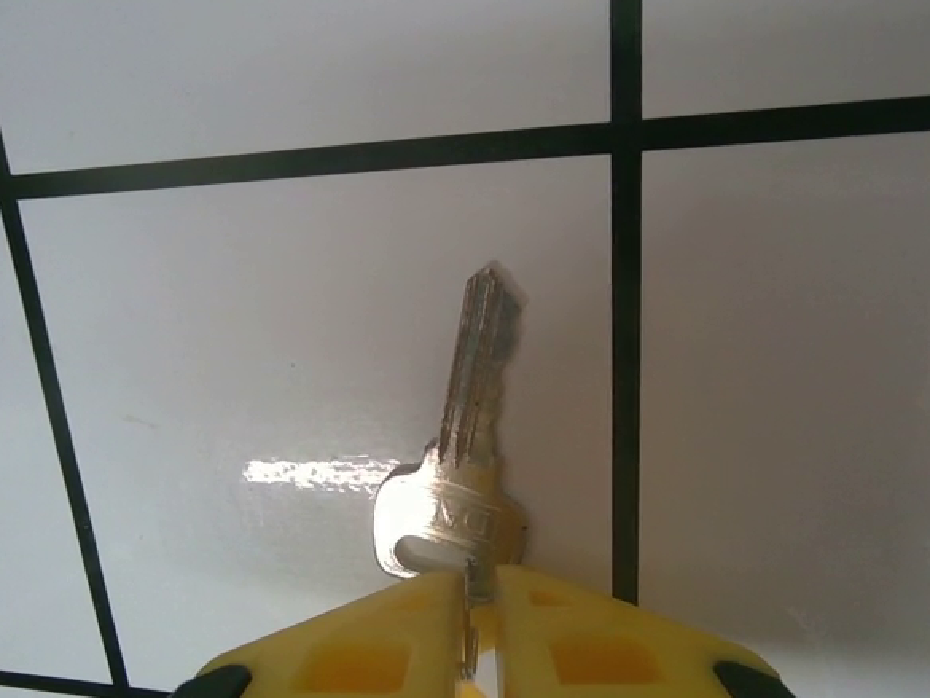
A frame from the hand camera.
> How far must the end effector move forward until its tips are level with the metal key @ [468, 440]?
1.4 cm
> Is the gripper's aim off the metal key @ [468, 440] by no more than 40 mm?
yes
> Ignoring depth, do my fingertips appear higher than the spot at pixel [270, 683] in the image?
yes
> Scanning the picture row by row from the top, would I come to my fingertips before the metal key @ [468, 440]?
no
